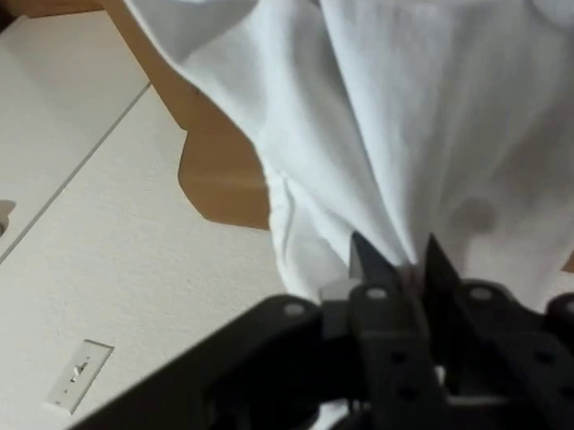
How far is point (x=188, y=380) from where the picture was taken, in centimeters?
9.9 cm.
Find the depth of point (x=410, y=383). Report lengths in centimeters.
9.1 cm.
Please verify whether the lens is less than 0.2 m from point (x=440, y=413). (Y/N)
Y.
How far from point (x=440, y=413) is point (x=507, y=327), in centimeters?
3.7 cm.
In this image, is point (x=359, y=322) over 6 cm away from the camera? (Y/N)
Y.
